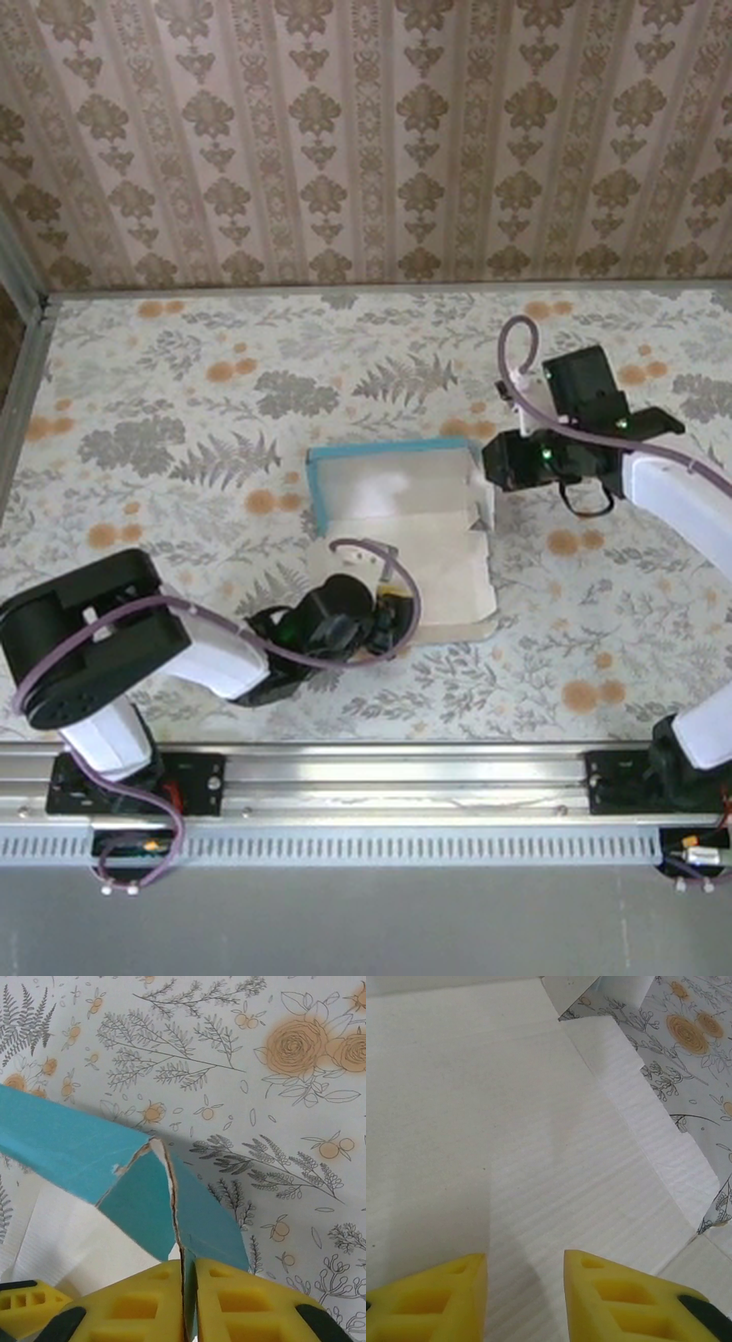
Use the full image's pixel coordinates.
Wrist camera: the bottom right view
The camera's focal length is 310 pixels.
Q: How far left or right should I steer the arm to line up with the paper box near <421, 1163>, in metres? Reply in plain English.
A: Around 0.036 metres to the left.
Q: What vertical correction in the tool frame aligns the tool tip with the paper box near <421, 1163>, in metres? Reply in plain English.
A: Should be 0.022 metres up.
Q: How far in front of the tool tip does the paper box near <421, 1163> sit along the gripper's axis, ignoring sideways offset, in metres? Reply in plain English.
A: Close to 0.027 metres.
